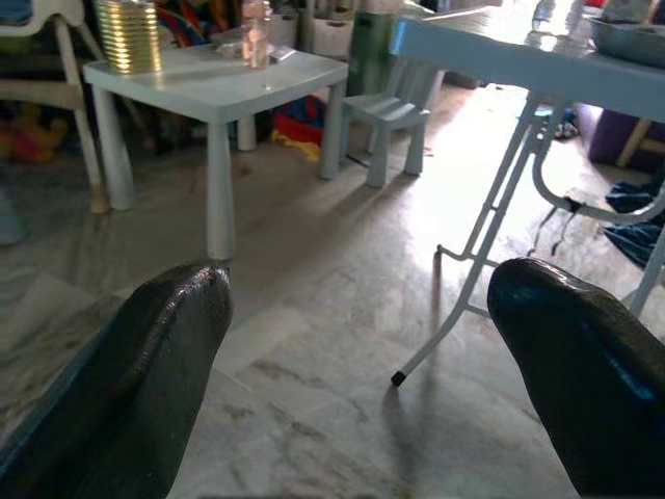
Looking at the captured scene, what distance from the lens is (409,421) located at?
907 mm

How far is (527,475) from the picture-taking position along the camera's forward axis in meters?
0.84

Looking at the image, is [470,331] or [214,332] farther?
[470,331]

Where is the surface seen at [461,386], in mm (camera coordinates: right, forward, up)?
(297, 995, -324)

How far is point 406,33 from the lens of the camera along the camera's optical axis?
50.7cm

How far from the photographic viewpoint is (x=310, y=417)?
2.911ft

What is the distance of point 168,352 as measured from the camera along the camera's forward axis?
0.07 metres

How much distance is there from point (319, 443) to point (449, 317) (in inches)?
16.34

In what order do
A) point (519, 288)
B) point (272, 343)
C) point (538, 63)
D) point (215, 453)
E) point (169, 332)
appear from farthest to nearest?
1. point (272, 343)
2. point (215, 453)
3. point (538, 63)
4. point (519, 288)
5. point (169, 332)

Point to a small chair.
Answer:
(391, 113)

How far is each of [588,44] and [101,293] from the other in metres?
1.14

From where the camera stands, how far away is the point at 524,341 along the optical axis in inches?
3.48

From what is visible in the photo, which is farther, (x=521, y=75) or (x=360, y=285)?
(x=360, y=285)

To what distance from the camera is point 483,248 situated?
0.98 m

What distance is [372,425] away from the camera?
88.9cm

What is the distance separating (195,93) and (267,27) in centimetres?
38.6

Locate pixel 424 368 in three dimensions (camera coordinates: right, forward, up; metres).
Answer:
(0.214, 1.024, -0.290)

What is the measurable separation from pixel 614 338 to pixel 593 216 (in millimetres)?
993
